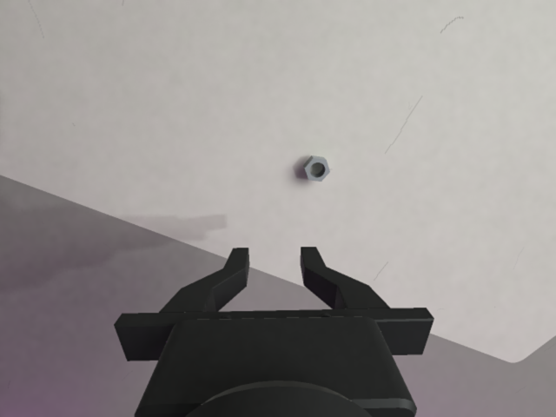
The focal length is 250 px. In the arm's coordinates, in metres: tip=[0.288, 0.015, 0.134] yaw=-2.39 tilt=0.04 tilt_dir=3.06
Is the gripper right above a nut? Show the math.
Nut: at (319, 175)
Where the gripper would land: (272, 209)
Error right in the picture ≈ 0.034 m
Error up in the picture ≈ 0.029 m
Picture right, in the arm's axes = (cos(yaw), sin(yaw)) = (cos(-2.39), sin(-2.39)) = (-0.731, -0.683)
Picture up, in the arm's axes = (-sin(yaw), cos(yaw)) = (0.683, -0.731)
Move = error right × picture right + error up × picture up = 0.034 × (-0.731, -0.683) + 0.029 × (0.683, -0.731) = (-0.005, -0.044) m
Goal = tip + move = (0.288, 0.015) + (-0.005, -0.044) = (0.283, -0.029) m
Distance to move = √((-0.005)² + (-0.044)²) = 0.044 m
Lined up (within 0.02 m)? 0.044 ≥ 0.02, so no
